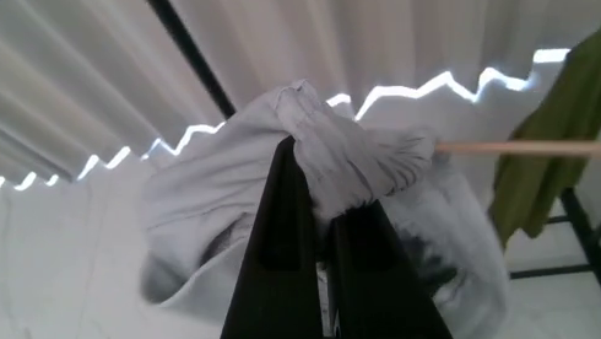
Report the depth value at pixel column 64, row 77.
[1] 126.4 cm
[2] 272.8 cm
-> 1
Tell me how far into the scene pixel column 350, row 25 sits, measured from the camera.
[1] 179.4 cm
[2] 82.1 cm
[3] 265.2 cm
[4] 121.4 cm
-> 4
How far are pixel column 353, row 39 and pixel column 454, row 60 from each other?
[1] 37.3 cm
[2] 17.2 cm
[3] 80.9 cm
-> 1
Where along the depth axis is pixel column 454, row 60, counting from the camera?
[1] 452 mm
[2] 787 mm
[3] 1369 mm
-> 3
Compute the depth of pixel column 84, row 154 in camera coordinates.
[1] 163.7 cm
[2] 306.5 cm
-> 1
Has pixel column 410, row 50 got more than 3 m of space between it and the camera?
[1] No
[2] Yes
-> 1
